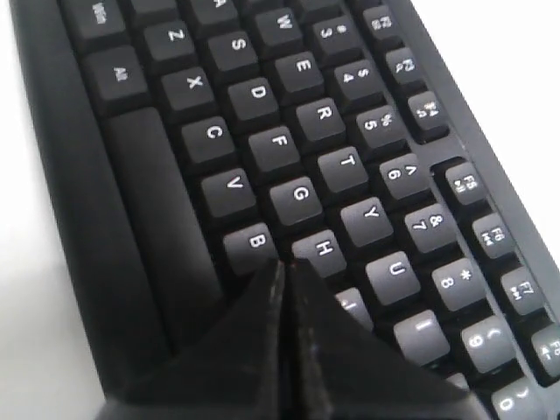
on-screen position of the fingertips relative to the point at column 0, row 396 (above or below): above
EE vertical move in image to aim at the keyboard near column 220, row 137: up
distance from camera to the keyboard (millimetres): 138
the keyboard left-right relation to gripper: left
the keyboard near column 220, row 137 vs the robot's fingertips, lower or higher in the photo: higher
